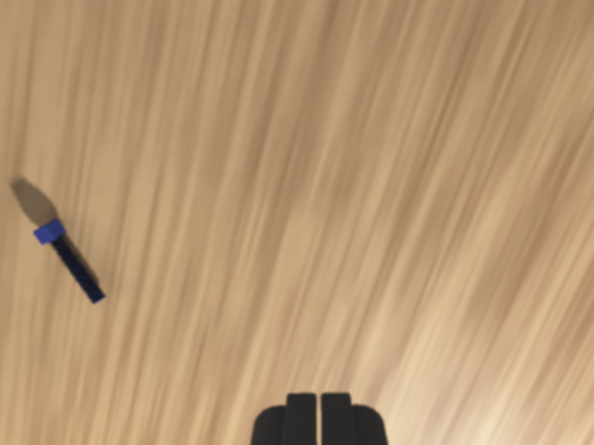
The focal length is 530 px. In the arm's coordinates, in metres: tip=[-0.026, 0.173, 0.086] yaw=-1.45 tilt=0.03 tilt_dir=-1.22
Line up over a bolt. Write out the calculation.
Bolt: pixel (69, 259)
Spot straight below the gripper: (308, 247)
Gap right in the image ≈ -0.086 m
Gap up in the image ≈ -0.001 m
Image right, in the arm's axes = (cos(yaw), sin(yaw)) = (cos(-1.45), sin(-1.45)) = (0.121, -0.993)
Image up, in the arm's axes = (-sin(yaw), cos(yaw)) = (0.993, 0.121)
Move = gap right × image right + gap up × image up = -0.086 × (0.121, -0.993) + (-0.001) × (0.993, 0.121) = (-0.011, 0.085) m
Target = tip + move = (-0.026, 0.173) + (-0.011, 0.085) = (-0.037, 0.258) m
Distance to move = √((-0.011)² + 0.085²) = 0.086 m
Lined up to begin with (within 0.02 m)? 0.086 ≥ 0.02, so no
